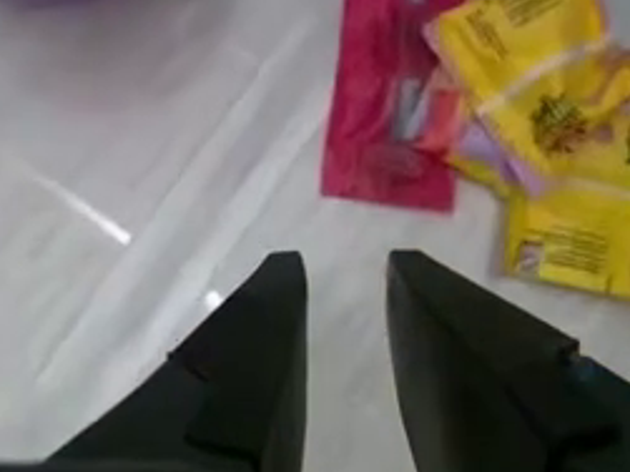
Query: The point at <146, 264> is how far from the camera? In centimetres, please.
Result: 32.6 centimetres.
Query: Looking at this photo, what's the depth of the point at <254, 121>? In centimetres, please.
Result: 33.3 centimetres.
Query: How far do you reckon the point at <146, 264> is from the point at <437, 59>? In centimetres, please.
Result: 14.3 centimetres.
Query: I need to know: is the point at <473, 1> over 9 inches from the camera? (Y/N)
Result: Y.
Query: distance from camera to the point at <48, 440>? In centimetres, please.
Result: 31.8 centimetres.
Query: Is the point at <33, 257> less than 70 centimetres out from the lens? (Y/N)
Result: Y.
